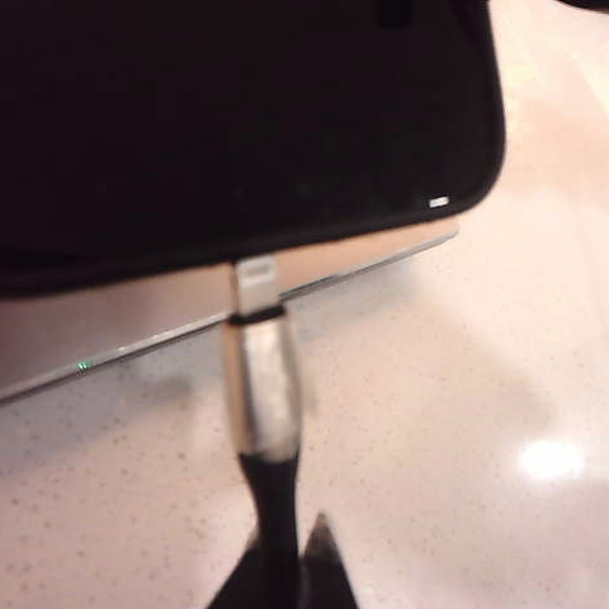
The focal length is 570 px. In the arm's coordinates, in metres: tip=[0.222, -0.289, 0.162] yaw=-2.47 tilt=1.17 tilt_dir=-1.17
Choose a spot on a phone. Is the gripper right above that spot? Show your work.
Phone: at (202, 121)
Going straight down, the gripper lands at: (141, 589)
Gap right in the image ~ -0.039 m, after correcting for the viewing angle (in raw pixels, the point is right of the landing spot)
Gap up in the image ~ 0.031 m
Image right, in the arm's axes = (cos(yaw), sin(yaw)) = (cos(-2.47), sin(-2.47)) = (-0.783, -0.622)
Image up, in the arm's axes = (-sin(yaw), cos(yaw)) = (0.622, -0.783)
Move = gap right * image right + gap up * image up = -0.039 * (-0.783, -0.622) + 0.031 * (0.622, -0.783) = (0.050, 0.000) m
Target = tip + move = (0.222, -0.289) + (0.050, 0.000) = (0.272, -0.289) m
Length of the move = sqrt(0.050**2 + 0.000**2) = 0.050 m
Lined up (within 0.02 m)? 0.050 >= 0.02, so no
